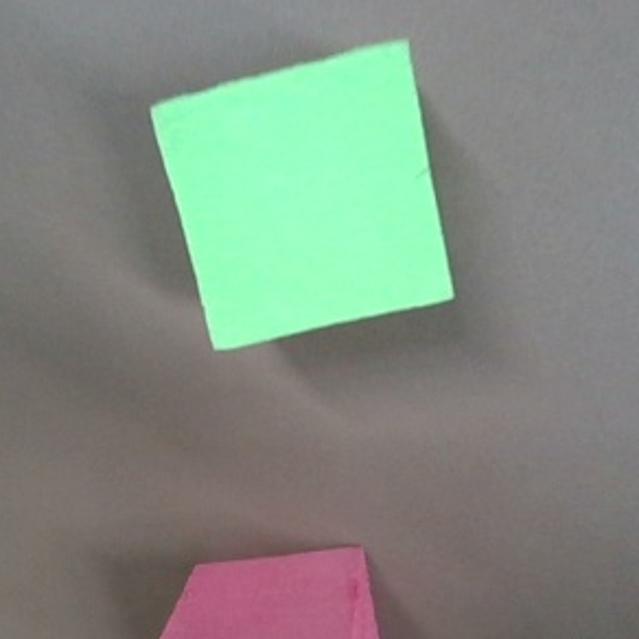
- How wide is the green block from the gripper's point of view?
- roughly 5.8 cm
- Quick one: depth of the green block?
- roughly 19.2 cm
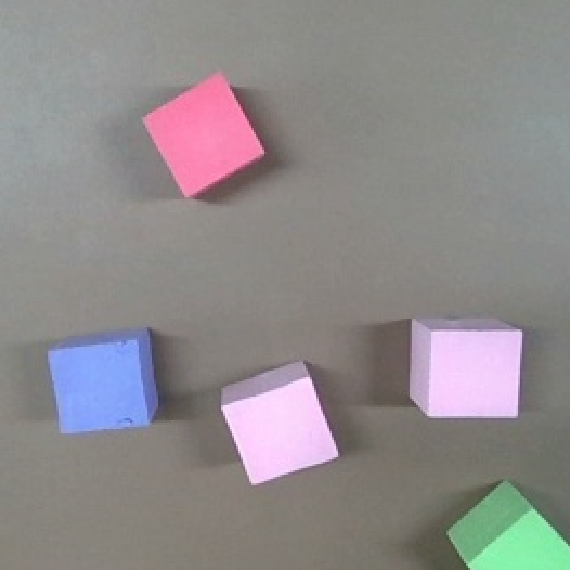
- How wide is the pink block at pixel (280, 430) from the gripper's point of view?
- roughly 6.1 cm
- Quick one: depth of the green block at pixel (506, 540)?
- roughly 57.1 cm
